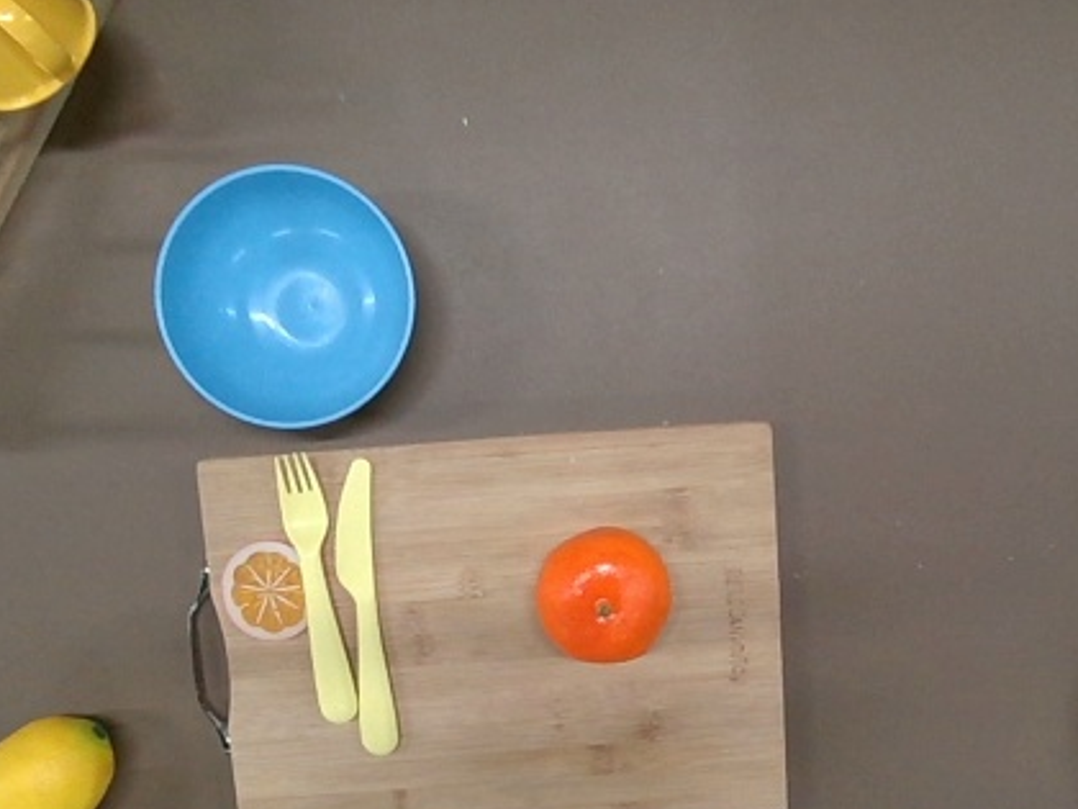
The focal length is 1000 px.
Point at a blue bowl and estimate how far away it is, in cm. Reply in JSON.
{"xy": [286, 281], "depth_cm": 55.3}
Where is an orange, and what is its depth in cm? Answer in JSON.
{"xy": [604, 579], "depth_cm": 52.2}
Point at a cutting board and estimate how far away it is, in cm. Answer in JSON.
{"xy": [524, 743], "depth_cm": 58.9}
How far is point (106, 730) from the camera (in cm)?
59.4
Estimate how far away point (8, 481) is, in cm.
57.6
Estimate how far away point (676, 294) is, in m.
0.572
